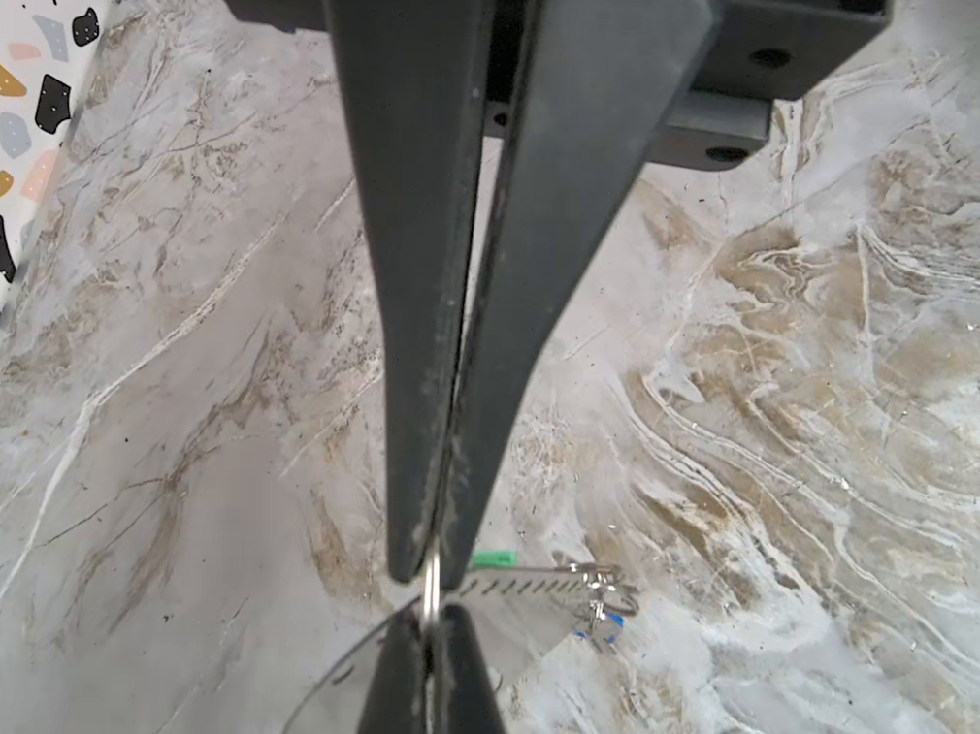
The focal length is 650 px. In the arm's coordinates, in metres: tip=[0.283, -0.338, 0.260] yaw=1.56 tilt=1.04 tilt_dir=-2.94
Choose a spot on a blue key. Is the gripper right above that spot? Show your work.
Blue key: pixel (606, 630)
Spot straight below the gripper: (604, 682)
Offset right in the picture: about 0.004 m
Offset up in the picture: about 0.020 m
Picture right, in the arm's axes = (cos(yaw), sin(yaw)) = (cos(1.56), sin(1.56)) = (0.011, 1.000)
Picture up, in the arm's axes = (-sin(yaw), cos(yaw)) = (-1.000, 0.011)
Move = offset right * picture right + offset up * picture up = 0.004 * (0.011, 1.000) + 0.020 * (-1.000, 0.011) = (-0.020, 0.004) m
Target = tip + move = (0.283, -0.338) + (-0.020, 0.004) = (0.263, -0.334) m
Length of the move = sqrt((-0.020)^2 + 0.004^2) = 0.02040 m
Lined up (within 0.02 m)? 0.02040 >= 0.02, so no
